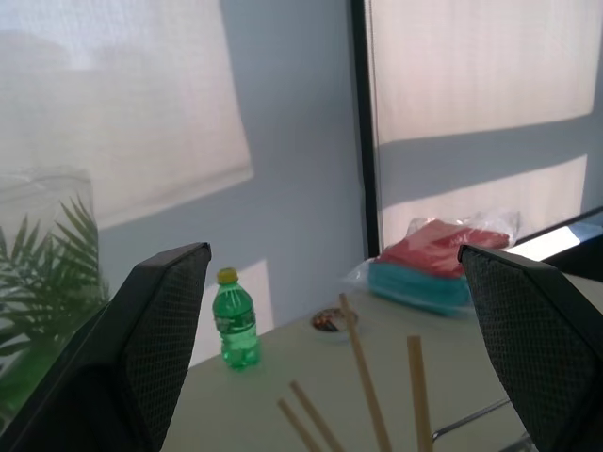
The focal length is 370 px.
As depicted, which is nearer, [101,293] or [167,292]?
[167,292]

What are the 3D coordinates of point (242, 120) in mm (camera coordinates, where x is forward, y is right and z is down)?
(790, -123, -225)

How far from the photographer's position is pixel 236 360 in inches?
22.03

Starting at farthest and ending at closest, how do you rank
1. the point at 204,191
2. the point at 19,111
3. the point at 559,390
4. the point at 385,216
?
the point at 385,216
the point at 204,191
the point at 19,111
the point at 559,390

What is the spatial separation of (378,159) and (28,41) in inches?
29.94

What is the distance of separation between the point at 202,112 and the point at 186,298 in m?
0.72

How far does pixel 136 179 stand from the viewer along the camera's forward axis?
69.8 cm

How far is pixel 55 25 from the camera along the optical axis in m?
0.59

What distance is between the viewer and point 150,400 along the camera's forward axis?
6.6cm

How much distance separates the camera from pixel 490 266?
88 millimetres

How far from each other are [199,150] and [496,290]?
2.403 ft

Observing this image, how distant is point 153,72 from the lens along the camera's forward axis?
68.1 centimetres

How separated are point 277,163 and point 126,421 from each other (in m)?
0.81

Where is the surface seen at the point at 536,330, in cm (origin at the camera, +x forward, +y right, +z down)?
(7.2, 4.6, 2.0)

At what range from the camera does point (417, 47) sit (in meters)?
0.96

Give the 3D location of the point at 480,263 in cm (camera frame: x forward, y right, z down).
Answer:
(9.3, 4.5, 0.9)

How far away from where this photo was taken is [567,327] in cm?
6.3

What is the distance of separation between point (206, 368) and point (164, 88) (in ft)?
1.66

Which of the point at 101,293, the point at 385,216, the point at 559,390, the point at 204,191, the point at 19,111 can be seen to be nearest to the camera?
the point at 559,390

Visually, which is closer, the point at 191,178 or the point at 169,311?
the point at 169,311

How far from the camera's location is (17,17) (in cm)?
56.7

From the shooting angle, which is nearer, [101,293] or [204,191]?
[101,293]

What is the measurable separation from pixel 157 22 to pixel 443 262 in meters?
0.66
